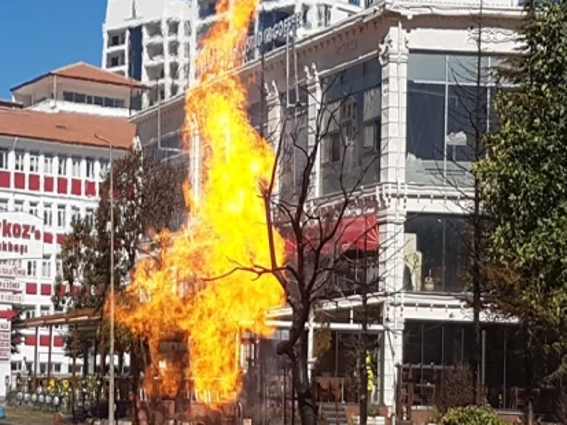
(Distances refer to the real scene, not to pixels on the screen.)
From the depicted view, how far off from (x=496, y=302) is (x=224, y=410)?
8047mm

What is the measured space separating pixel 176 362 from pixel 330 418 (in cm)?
493

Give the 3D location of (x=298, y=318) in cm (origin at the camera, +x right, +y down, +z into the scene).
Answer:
(33, 232, 2793)

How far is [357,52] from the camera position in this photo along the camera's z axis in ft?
150

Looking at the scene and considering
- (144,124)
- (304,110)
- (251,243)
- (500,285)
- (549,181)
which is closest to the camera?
(549,181)

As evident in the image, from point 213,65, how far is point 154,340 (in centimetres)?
1554

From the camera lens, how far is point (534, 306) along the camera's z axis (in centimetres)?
2737

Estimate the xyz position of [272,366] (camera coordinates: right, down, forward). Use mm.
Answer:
(-334, 4677, 38805)

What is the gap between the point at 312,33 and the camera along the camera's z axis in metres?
48.1

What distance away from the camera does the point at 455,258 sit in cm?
4394

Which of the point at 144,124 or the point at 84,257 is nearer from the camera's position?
the point at 84,257

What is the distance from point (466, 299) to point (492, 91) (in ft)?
23.0

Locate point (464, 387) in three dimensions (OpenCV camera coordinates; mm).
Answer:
(5050, 4883, 35949)

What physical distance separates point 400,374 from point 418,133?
8.50 metres

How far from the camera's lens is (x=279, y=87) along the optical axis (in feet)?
161

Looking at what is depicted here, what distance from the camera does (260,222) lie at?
37.7 m

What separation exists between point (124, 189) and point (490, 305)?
1276cm

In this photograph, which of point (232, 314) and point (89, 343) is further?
point (89, 343)

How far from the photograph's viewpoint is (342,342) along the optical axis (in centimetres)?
4559

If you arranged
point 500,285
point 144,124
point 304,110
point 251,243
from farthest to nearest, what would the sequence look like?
point 144,124
point 304,110
point 251,243
point 500,285

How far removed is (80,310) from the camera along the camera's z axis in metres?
44.1

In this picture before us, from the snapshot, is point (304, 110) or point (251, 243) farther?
point (304, 110)

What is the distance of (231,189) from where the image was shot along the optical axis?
3878 cm
